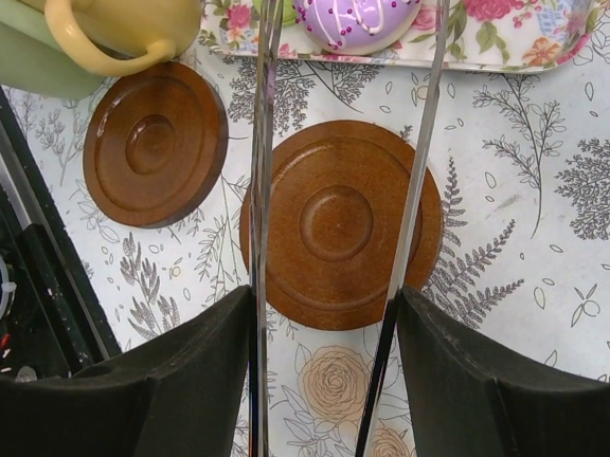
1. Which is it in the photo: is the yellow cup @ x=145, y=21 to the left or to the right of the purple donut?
left
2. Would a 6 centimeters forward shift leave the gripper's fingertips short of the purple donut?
yes
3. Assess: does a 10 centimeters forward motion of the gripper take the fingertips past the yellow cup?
no
